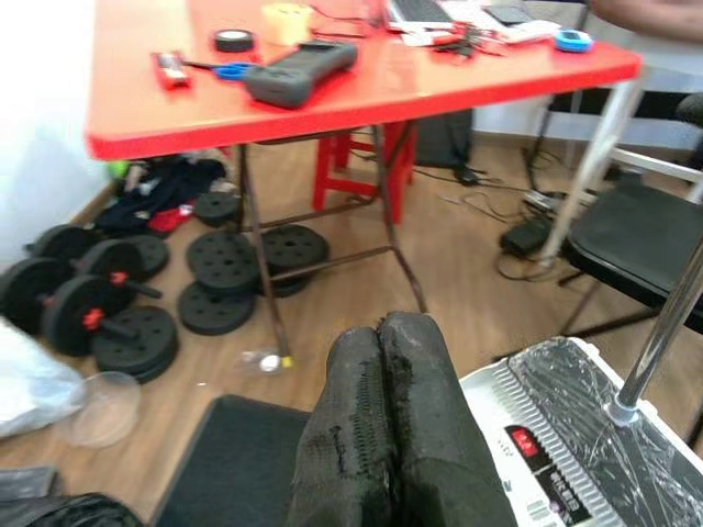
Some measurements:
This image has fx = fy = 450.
1. Work out how far the surface at (145, 342) is from the camera's viewpoint.
[A] 222.7 cm
[B] 54.8 cm
[C] 27.2 cm
[D] 110.5 cm
[D]
2. Work out how far the surface at (656, 52) is from the camera's viewpoint.
[A] 48.8 cm
[B] 234.8 cm
[C] 107.1 cm
[D] 515.1 cm
[C]
3. Work out how far the surface at (324, 317) is from the camera's viewpoint.
[A] 50.2 cm
[B] 31.5 cm
[C] 127.7 cm
[D] 80.0 cm
[C]
4. Work out how far the surface at (279, 408) is from the camera's viewpoint.
[A] 240.7 cm
[B] 105.6 cm
[C] 159.4 cm
[B]
5. Work out how far the surface at (29, 449) is from the camera's viewpoint.
[A] 354.1 cm
[B] 148.8 cm
[C] 229.5 cm
[D] 96.4 cm
[D]
6. Work out how far the surface at (118, 91) is from the camera's viewpoint.
[A] 14.3 cm
[B] 6.7 cm
[C] 30.3 cm
[D] 64.2 cm
[D]
7. How far is the surface at (508, 304) from where the picture was taken?
[A] 34.1 cm
[B] 68.4 cm
[C] 275.4 cm
[D] 137.2 cm
[D]
